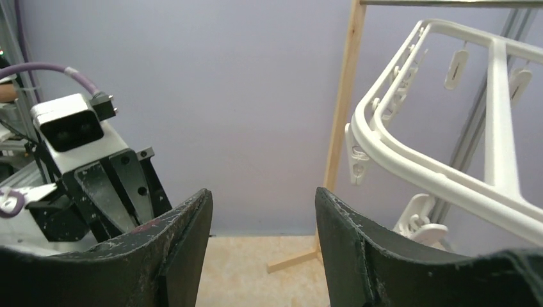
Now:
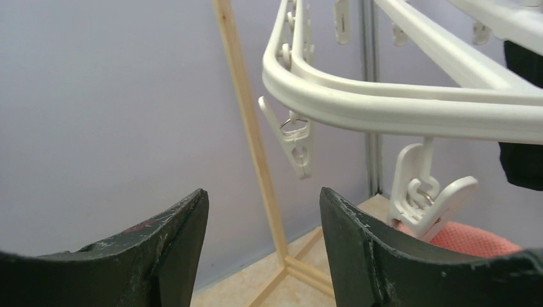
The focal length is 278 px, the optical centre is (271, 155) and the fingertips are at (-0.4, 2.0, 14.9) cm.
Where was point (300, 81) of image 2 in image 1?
[369, 132]
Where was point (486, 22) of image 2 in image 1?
out of view
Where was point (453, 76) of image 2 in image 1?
[485, 162]
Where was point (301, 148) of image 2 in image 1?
[361, 165]
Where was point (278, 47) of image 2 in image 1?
[372, 98]
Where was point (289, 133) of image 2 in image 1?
[357, 152]
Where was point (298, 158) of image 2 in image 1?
[356, 171]
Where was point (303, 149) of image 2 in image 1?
[361, 167]
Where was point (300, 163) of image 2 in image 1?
[356, 174]
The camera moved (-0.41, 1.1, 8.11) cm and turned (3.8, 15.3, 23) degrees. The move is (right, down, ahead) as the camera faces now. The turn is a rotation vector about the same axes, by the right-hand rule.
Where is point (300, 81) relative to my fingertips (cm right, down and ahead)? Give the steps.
Same point in image 1: (369, 132)
Lens distortion: small
With the camera's turn undone = (369, 132) rotated by (-3.8, -15.3, -23) degrees = (280, 131)
Disparity in y = 131 - 81 = 50 px
Pixels from centre = 131 - 155 = -24 px
Depth = (focal length · move down - pixels from centre · move ahead) / disparity = (278 · 1.1 - (-24) · 8.11) / 50 = (305.8 - (-194.64)) / 50 = 500.44 / 50 = 10.0 cm
Right of the camera = (x - centre x) · depth / focal length = (300 - 271) · 10.0 / 278 = 1.0 cm
Down from the camera = (y - centre y) · depth / focal length = (81 - 155) · 10.0 / 278 = -2.7 cm
From the fingertips = (right, down, depth) - fingertips = (1.0, -2.7, 10.0) - (-0.4, 2.0, 14.9) = (1.4, -4.7, -4.9) cm
Between the fingers? no
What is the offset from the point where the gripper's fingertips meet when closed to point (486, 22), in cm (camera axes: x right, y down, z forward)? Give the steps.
Same point in image 1: out of view, so can't triangulate
Depth ≈ 23.3 cm
Right of the camera ≈ 18.3 cm
Down from the camera ≈ -11.3 cm
From the fingertips = (right, down, depth) - fingertips = (18.3, -11.3, 23.3) - (-0.4, 2.0, 14.9) = (18.7, -13.3, 8.4) cm
Between the fingers? no
